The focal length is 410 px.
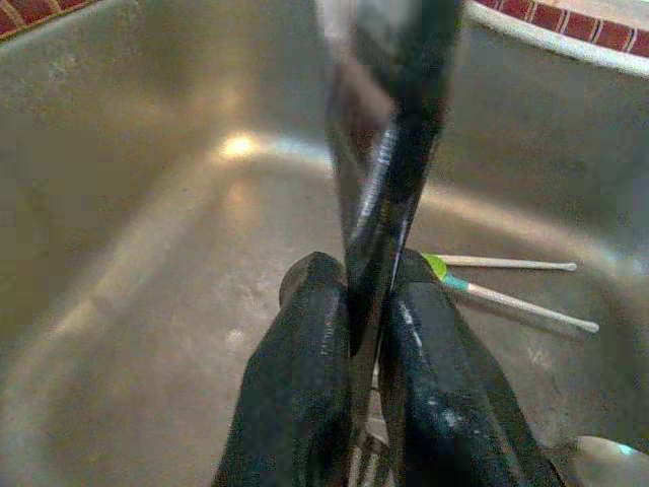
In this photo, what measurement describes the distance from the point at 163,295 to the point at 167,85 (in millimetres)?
131

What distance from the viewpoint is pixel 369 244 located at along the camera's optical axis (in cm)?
7.4

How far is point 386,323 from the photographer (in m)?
0.075

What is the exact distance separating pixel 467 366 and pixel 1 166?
19.7 cm

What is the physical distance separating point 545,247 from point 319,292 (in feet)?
0.971

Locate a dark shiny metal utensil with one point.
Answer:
[390, 151]

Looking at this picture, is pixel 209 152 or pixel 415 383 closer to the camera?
pixel 415 383

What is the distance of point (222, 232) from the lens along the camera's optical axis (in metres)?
0.298

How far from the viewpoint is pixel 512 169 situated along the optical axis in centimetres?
29.5

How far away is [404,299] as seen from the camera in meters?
0.071

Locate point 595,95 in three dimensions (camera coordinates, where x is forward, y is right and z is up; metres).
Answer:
(0.243, 0.161, 0.085)

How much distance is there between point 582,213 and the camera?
0.299 meters

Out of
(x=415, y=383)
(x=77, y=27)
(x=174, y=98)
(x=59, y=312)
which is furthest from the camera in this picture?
(x=174, y=98)

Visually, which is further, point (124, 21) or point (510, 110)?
point (510, 110)

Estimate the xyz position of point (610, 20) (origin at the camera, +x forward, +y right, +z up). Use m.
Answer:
(0.248, 0.173, 0.131)

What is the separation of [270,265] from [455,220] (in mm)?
150

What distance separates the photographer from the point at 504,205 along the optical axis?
12.42 inches

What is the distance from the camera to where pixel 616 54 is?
0.227m
